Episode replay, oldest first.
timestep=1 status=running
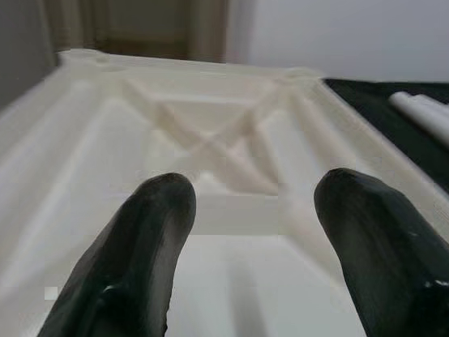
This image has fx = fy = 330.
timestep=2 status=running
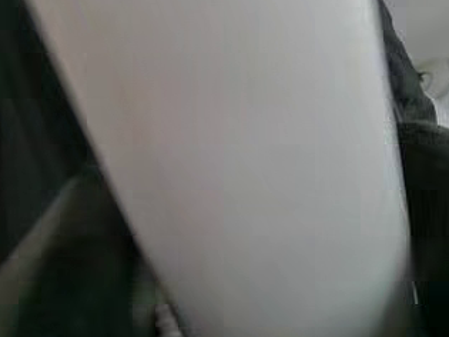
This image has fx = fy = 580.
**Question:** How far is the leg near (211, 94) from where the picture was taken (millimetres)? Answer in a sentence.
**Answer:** I'd say 54mm.

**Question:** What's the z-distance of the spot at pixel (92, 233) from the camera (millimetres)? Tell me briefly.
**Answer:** About 62mm from the camera.

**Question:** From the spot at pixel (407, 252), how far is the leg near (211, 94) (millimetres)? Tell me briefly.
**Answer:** ~30mm

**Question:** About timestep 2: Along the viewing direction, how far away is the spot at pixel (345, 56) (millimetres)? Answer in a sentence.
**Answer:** The camera is 55mm from the spot at pixel (345, 56).

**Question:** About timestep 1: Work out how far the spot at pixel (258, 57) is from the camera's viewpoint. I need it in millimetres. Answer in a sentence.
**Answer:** I'd say 491mm.

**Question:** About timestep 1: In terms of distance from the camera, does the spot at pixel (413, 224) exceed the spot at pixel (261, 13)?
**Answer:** No.

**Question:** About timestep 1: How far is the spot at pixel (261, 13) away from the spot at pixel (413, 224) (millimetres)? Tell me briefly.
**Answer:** About 479mm apart.

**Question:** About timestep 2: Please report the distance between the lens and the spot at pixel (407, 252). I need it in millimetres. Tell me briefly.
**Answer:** 66mm.

